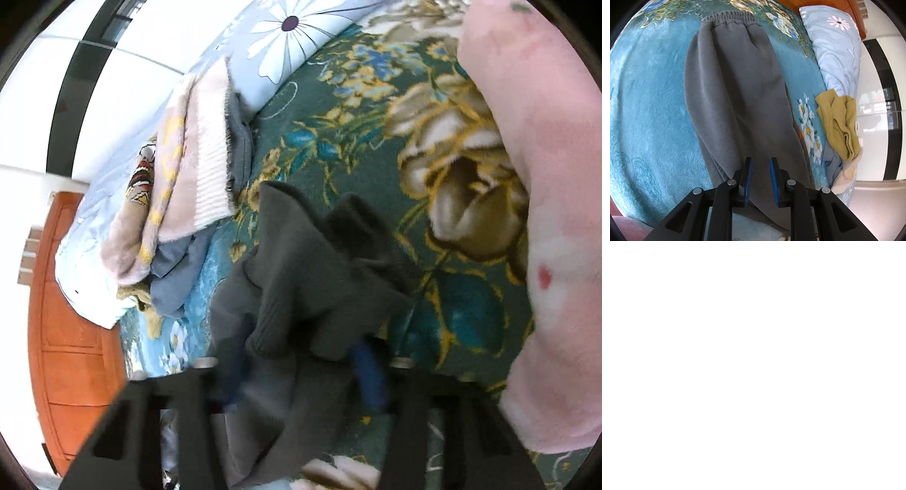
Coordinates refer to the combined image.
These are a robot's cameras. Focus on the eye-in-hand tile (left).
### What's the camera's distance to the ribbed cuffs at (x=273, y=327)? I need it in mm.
91

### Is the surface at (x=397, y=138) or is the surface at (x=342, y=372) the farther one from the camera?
surface at (x=397, y=138)

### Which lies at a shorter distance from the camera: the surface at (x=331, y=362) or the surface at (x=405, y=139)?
surface at (x=331, y=362)

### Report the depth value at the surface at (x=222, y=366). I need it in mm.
77

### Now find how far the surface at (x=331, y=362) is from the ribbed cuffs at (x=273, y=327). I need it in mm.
33

